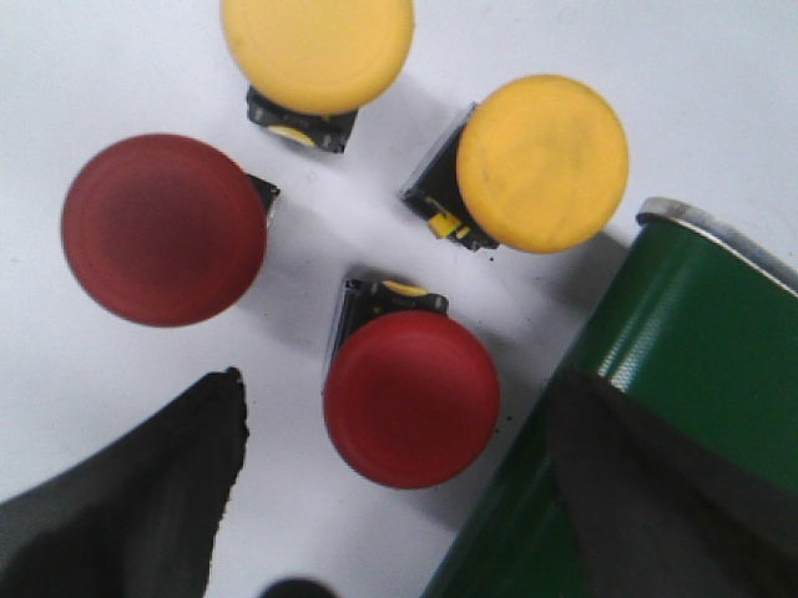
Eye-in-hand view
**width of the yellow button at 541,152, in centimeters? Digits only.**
3.8

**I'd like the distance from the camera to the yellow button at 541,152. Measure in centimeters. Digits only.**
13.0

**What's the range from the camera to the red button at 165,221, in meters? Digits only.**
0.120

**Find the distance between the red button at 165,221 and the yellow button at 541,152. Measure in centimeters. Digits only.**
7.8

